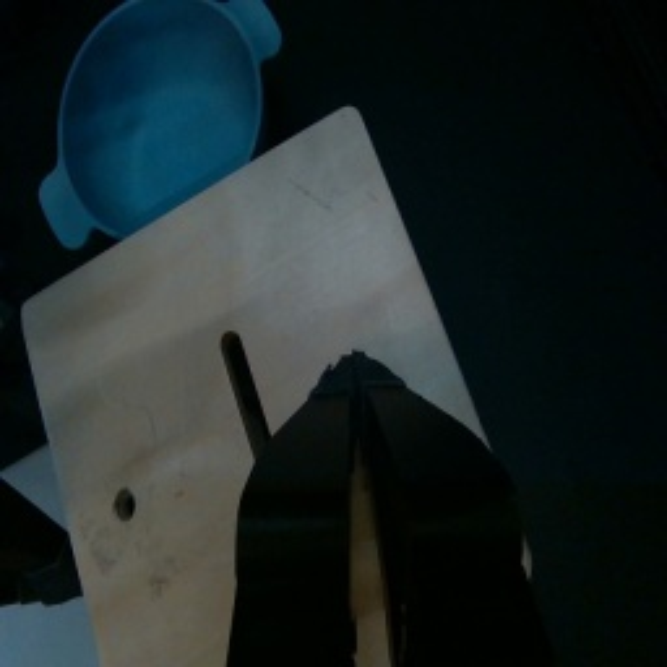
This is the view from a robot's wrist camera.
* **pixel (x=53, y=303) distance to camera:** 17.7 centimetres
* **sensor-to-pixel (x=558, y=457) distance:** 27.4 centimetres
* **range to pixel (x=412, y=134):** 31.2 centimetres
